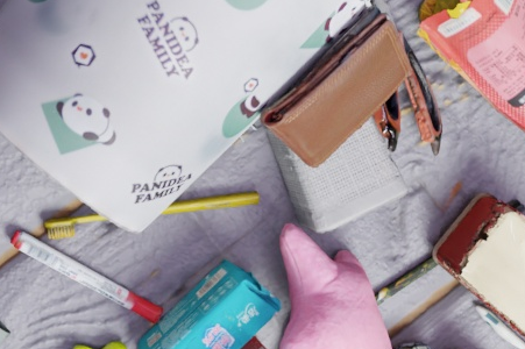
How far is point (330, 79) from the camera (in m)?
0.822
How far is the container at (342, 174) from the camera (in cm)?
94.3
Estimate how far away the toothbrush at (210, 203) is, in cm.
94.7
